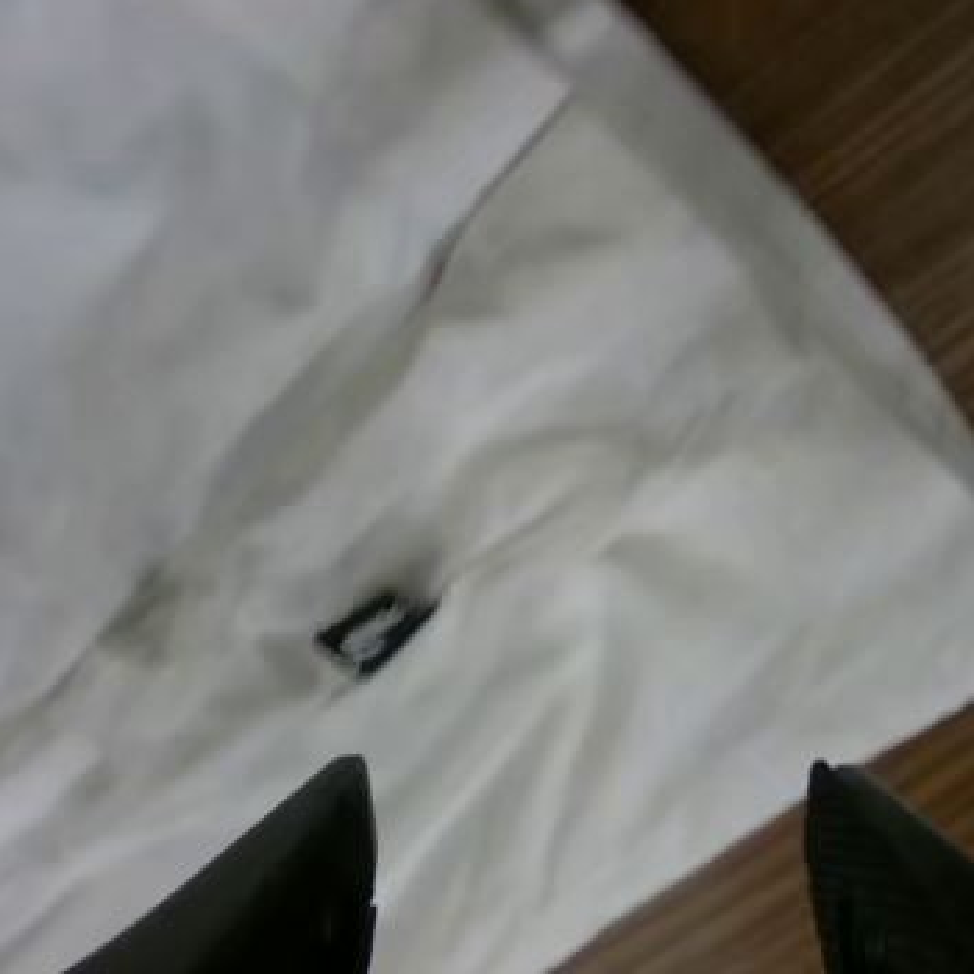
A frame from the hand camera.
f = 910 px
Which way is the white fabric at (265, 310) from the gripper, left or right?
Pretty sure it's left.
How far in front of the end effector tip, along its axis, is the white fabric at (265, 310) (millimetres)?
66mm in the pointing direction.
